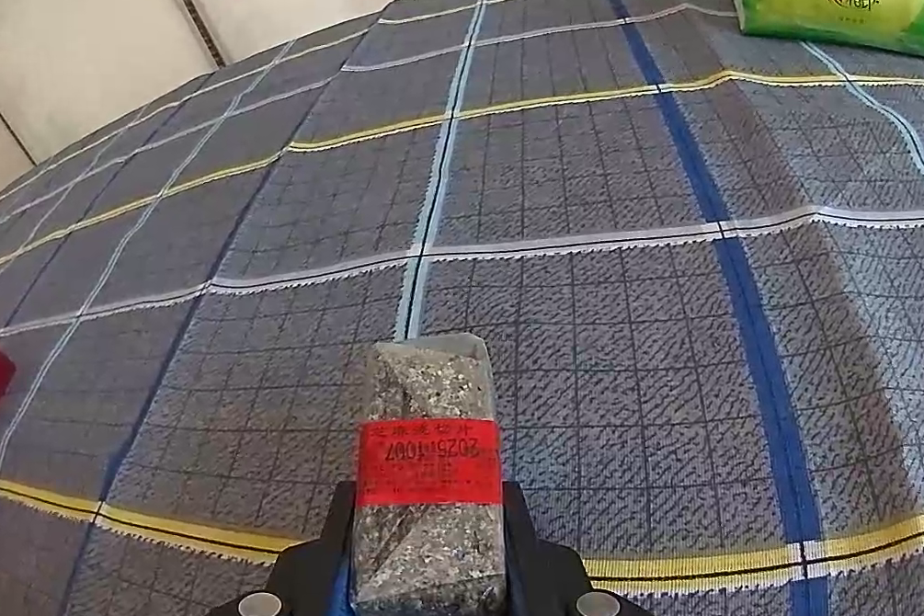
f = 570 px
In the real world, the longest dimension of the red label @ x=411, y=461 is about 26 millimetres.
